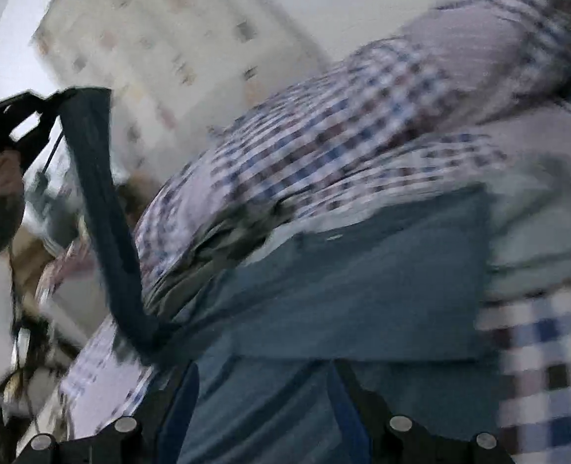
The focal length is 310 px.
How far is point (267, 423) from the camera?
23.9 cm

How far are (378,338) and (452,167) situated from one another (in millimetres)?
357

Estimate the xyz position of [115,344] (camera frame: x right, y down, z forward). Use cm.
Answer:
(-40.1, 25.2, 59.9)

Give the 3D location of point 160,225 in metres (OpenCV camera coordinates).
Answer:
(-0.426, -0.031, 0.982)

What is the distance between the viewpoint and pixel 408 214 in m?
0.378

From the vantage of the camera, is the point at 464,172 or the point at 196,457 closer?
the point at 196,457

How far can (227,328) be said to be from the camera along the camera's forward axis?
408mm

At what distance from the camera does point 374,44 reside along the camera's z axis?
0.700m

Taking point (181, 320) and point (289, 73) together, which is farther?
point (289, 73)

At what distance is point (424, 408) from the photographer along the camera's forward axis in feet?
0.607

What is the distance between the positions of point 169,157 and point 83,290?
2.635 feet

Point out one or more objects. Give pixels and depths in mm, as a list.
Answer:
- checked bed cover (319, 151): 716 mm

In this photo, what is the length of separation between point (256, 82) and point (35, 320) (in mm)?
1835

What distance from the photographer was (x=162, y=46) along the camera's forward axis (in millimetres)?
1131

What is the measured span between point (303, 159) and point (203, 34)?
0.841 metres

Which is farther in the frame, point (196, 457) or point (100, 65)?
point (100, 65)

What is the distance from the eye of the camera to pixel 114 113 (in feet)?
4.582

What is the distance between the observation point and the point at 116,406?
42.2cm
